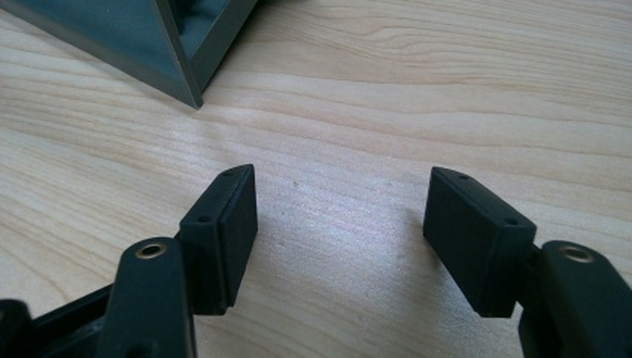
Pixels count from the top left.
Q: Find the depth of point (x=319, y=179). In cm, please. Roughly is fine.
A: It's about 12 centimetres away.
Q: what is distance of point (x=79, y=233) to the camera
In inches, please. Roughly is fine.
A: Roughly 4 inches.
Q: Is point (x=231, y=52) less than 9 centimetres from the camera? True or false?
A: False.
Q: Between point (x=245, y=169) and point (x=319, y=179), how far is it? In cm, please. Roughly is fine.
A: Best guess: 3 centimetres.
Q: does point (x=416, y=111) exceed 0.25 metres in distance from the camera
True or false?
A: False.
